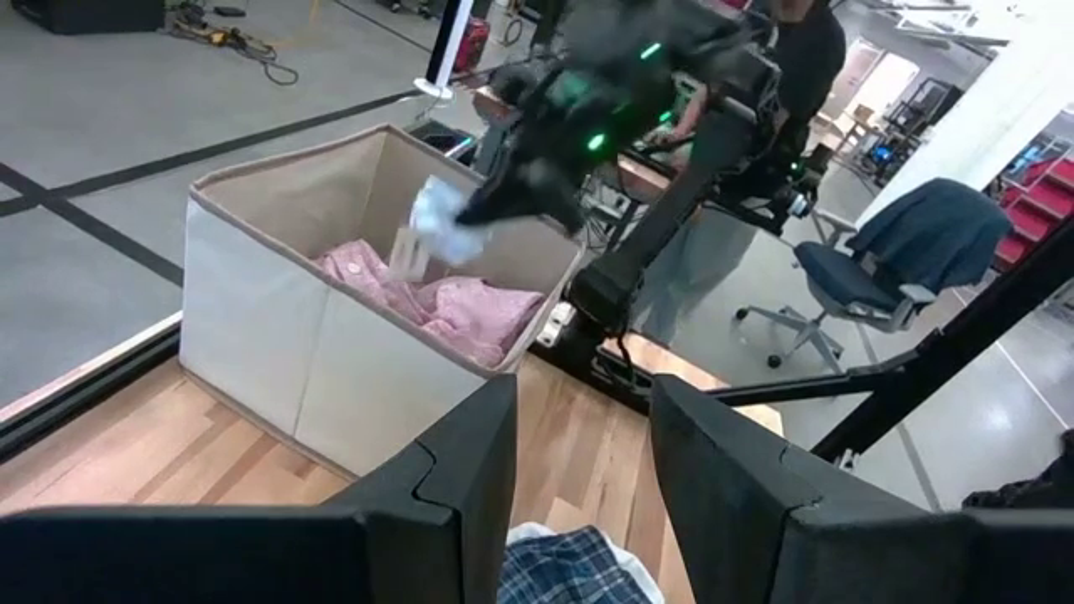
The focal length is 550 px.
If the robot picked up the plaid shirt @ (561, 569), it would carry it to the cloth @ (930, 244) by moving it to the right in the frame.
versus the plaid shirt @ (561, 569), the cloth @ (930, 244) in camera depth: farther
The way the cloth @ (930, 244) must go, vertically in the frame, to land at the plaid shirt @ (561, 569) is down.
